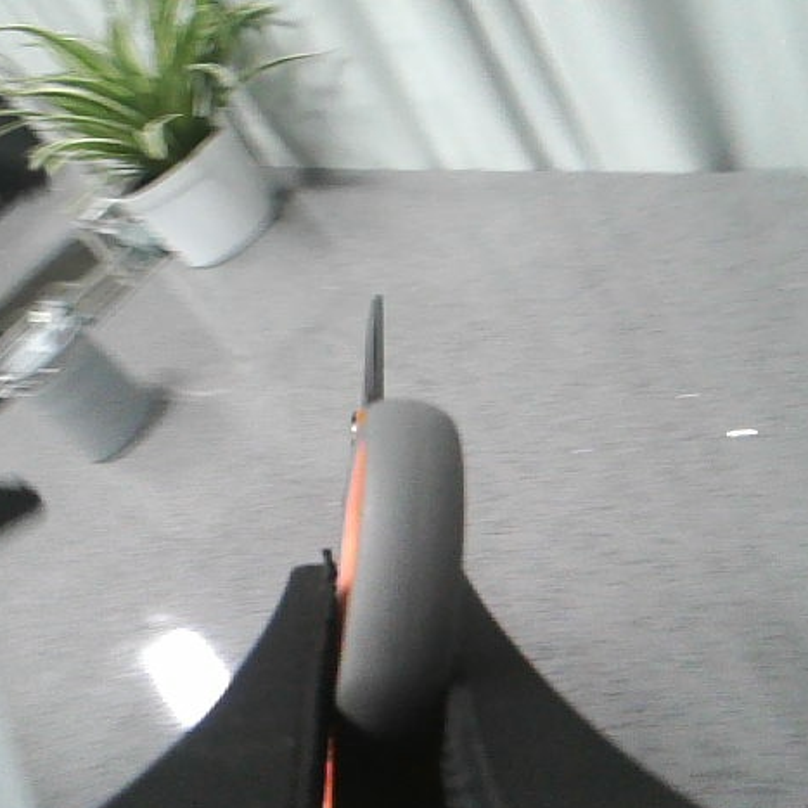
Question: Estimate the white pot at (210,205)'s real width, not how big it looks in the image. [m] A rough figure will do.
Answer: about 0.16 metres

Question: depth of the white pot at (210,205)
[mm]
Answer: about 1032 millimetres

